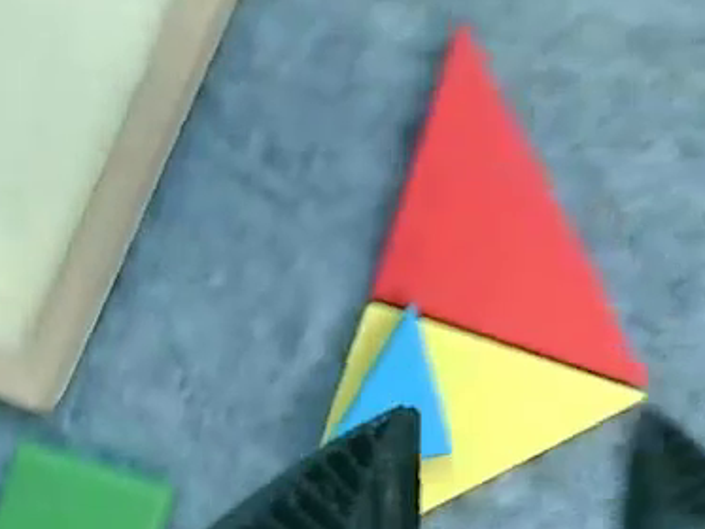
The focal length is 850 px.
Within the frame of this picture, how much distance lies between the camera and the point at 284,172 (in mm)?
205

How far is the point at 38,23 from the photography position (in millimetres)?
208

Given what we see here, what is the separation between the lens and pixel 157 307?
20.5 centimetres

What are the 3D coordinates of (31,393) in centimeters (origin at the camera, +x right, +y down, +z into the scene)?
(-6.9, 2.8, 19.6)

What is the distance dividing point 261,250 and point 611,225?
0.08 metres

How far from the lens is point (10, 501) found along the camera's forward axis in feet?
0.64

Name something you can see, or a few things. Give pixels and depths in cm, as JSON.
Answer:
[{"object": "yellow triangle", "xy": [509, 403], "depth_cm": 18.9}]

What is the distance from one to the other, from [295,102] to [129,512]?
9.9cm

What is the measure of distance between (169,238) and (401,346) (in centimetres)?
6.1

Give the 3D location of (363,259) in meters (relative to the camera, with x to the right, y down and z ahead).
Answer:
(0.003, -0.001, 0.203)

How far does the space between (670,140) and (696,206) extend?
0.057ft

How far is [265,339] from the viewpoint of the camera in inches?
8.02

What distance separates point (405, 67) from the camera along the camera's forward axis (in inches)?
8.09

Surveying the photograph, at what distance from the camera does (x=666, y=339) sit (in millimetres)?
198

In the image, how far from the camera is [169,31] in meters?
0.20
